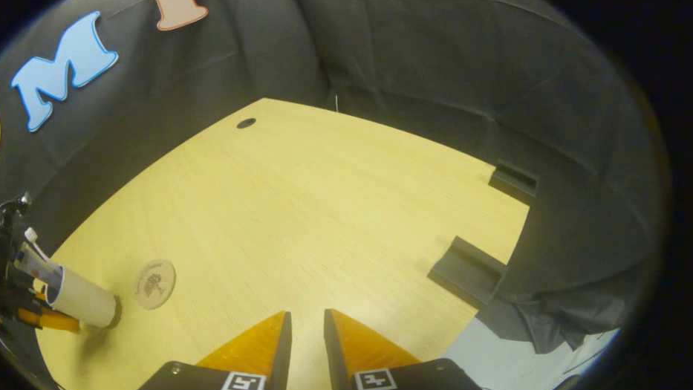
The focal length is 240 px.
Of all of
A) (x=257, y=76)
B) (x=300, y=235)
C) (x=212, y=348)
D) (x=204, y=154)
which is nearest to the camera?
(x=212, y=348)

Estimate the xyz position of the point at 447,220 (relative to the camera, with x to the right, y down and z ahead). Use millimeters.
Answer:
(129, 33, 282)

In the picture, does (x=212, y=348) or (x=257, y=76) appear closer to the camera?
(x=212, y=348)

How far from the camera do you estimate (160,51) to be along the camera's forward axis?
366 mm

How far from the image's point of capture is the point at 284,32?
581 mm

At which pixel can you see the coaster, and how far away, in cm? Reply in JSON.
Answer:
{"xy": [154, 284], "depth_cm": 23.9}

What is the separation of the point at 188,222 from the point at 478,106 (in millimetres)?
633

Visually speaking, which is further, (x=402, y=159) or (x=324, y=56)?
(x=324, y=56)

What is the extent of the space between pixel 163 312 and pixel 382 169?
39.6cm

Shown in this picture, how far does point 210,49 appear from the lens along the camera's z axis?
0.48 meters

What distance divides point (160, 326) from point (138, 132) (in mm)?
563

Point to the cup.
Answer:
(81, 299)

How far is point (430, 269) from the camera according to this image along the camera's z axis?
23.8 cm

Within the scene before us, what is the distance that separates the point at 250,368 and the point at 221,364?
1.3 cm

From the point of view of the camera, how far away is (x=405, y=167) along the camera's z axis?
14.31 inches

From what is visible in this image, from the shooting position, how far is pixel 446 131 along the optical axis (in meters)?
0.55

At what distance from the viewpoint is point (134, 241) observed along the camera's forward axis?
305 mm

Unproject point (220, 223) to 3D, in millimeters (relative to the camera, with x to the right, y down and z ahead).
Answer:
(-187, 47, 319)

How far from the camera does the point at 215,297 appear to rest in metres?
0.23
